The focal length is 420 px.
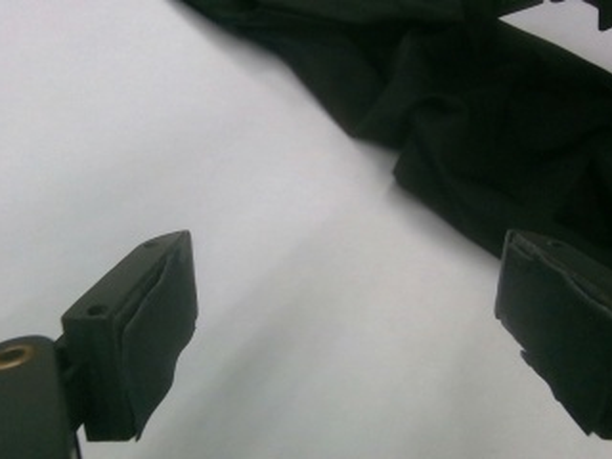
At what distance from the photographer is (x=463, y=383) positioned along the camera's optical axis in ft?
0.528

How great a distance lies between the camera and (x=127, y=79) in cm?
22.1

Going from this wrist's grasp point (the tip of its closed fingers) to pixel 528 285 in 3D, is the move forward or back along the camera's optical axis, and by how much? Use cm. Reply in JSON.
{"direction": "back", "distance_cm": 2.7}

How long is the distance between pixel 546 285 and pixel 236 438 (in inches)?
4.17

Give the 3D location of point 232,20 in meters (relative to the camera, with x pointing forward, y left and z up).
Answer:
(0.262, 0.047, 0.134)

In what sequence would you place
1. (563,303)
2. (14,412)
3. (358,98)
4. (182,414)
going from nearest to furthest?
(14,412), (563,303), (182,414), (358,98)

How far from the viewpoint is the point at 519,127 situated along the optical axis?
0.259 metres

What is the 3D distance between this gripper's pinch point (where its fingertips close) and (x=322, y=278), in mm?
65

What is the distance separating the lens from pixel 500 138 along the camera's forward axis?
0.247 meters

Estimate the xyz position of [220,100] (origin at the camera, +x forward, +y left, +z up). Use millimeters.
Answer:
(225, 47, 71)

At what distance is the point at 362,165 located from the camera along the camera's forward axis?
218 millimetres

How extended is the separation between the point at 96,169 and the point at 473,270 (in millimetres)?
178

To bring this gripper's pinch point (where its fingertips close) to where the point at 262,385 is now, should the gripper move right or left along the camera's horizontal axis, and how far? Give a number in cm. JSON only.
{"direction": "left", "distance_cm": 2.5}

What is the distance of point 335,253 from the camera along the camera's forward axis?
184 millimetres

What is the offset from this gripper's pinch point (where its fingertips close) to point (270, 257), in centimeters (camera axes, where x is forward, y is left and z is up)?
(6.4, 2.5, -0.5)

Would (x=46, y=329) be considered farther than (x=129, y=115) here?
No

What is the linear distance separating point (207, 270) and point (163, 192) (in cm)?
4.4

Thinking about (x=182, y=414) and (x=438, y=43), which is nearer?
(x=182, y=414)

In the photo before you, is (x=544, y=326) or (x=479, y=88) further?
(x=479, y=88)

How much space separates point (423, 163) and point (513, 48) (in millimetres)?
150

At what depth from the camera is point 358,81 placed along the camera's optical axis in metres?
0.249

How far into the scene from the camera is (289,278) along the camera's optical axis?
0.567 ft

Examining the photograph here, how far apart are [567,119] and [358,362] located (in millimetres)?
227

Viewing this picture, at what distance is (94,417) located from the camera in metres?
0.067

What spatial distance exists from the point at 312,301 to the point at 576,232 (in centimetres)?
15.1

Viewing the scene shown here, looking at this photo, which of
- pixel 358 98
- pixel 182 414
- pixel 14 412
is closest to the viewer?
pixel 14 412

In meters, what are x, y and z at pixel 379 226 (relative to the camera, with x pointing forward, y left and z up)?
(0.197, -0.035, 0.001)
